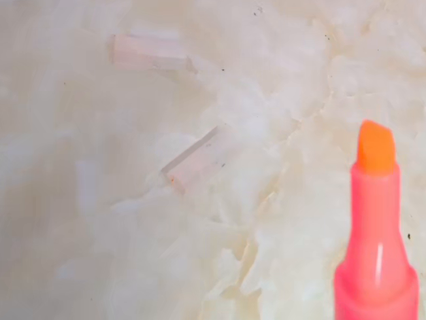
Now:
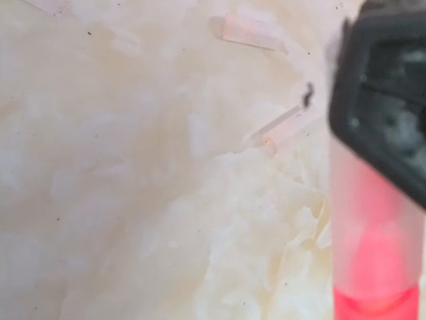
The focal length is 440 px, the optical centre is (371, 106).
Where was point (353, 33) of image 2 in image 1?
moved
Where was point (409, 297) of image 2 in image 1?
moved
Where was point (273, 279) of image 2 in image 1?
out of view
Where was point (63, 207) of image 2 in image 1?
out of view
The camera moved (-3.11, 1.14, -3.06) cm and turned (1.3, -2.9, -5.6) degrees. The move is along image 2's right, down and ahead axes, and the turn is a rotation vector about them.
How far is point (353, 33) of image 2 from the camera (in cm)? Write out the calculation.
In image 1: it moved, so can't triangulate
Depth ≈ 5.2 cm
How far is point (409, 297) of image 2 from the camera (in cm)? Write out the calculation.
In image 1: it moved, so can't triangulate
Depth ≈ 7.2 cm
